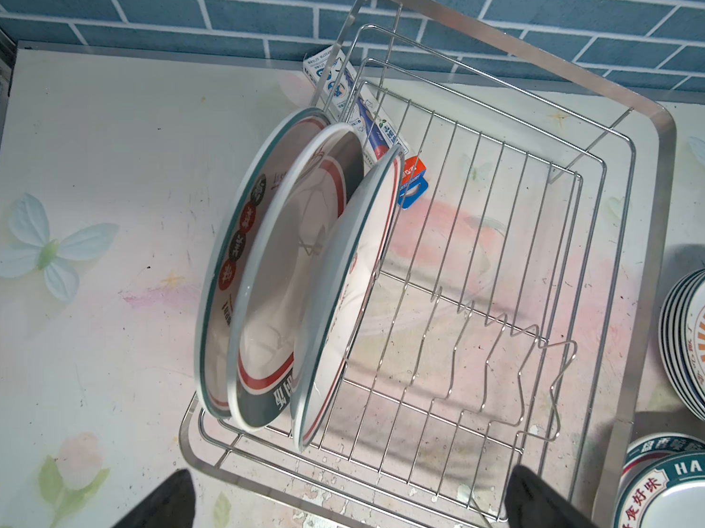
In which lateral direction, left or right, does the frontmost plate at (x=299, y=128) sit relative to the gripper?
left
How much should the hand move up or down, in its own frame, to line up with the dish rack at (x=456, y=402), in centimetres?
down 15.9
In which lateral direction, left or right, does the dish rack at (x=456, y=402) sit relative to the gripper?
right
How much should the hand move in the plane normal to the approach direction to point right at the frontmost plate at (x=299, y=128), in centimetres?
left 2.2 / up 8.7
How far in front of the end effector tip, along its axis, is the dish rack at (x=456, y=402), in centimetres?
19.5
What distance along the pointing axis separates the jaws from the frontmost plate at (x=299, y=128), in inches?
4.5
